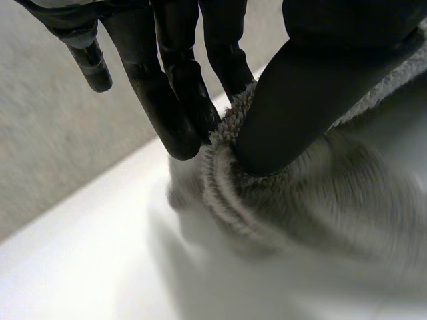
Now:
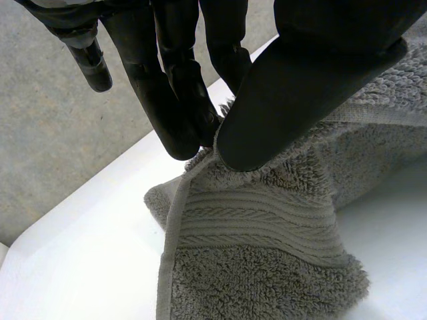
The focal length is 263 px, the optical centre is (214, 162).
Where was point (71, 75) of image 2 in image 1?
[33, 88]
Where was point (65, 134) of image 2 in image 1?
[21, 156]
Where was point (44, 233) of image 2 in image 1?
out of view
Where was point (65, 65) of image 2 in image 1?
[27, 76]
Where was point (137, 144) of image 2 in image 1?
[109, 171]
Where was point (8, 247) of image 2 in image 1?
out of view
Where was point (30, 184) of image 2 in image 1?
out of view
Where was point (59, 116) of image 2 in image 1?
[15, 134]
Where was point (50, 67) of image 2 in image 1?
[8, 77]
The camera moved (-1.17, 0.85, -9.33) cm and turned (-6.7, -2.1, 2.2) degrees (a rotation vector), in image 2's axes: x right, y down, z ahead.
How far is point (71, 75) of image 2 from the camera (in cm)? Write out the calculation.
In image 1: (33, 88)
Lens distortion: small
With the camera's turn undone = (33, 88) rotated by (6.7, 2.1, -2.2) degrees = (37, 63)
Disparity in x = 37 - 71 = -34 px
Pixels from centre = 37 - 214 = -177 px
Depth = (focal length * move right - pixels from centre * move ahead) / disparity = (263 * (-1.17) - (-177) * (-9.33)) / (-34) = (-307.71 - 1651.41) / (-34) = -1959.12 / (-34) = 57.6 cm
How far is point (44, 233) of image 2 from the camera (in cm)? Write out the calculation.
In image 1: out of view, so can't triangulate
Estimated depth: about 55.1 cm
